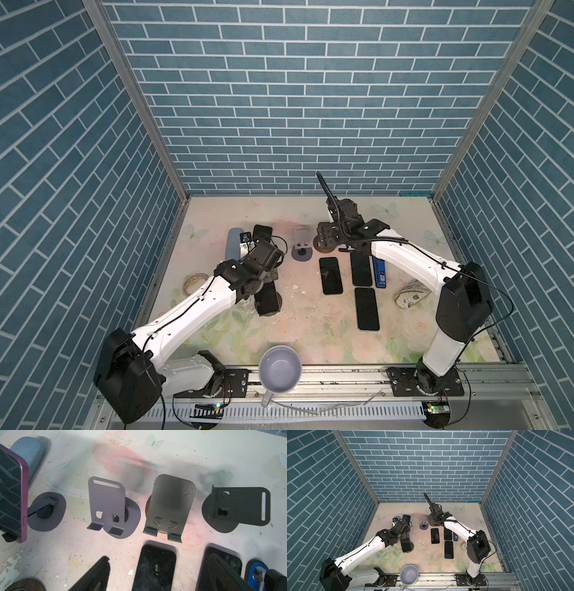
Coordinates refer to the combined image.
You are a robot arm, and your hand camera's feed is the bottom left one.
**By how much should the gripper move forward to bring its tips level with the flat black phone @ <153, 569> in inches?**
approx. 3.3 in

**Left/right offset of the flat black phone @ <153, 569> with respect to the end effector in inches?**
left: 0.2 in

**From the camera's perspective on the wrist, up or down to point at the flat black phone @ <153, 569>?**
down

